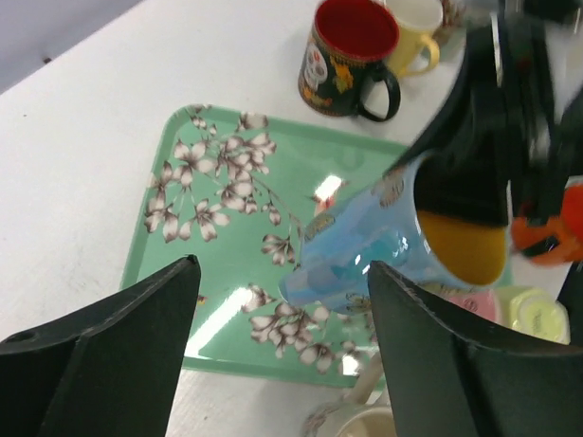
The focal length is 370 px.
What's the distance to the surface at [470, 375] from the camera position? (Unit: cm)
About 6.2 centimetres.
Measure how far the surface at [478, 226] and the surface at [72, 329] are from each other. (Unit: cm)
About 22.1 centimetres.
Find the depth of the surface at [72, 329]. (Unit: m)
About 0.079 metres.
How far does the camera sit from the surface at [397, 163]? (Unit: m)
About 0.249 metres.
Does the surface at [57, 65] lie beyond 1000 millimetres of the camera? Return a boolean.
False
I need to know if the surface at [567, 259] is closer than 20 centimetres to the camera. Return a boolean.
False
